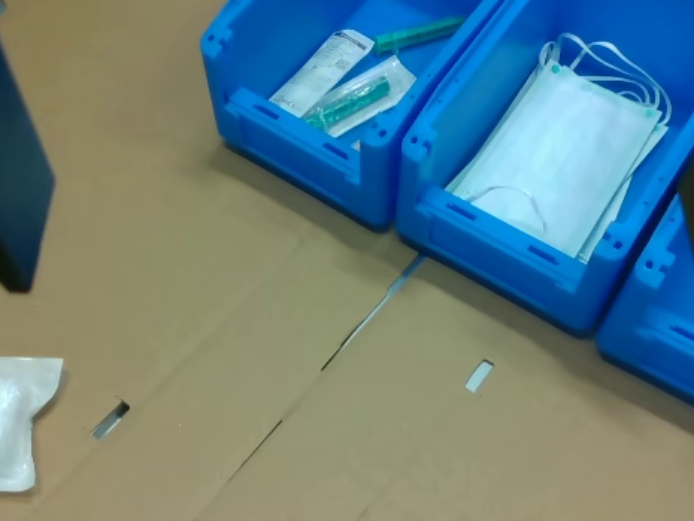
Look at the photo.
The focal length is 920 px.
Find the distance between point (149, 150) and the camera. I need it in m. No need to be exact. 0.69 metres
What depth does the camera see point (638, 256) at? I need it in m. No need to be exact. 0.55 metres
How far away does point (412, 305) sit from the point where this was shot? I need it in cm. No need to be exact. 62 centimetres
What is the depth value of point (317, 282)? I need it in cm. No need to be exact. 63 centimetres
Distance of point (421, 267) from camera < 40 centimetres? no
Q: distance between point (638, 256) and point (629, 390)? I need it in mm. 97 millimetres
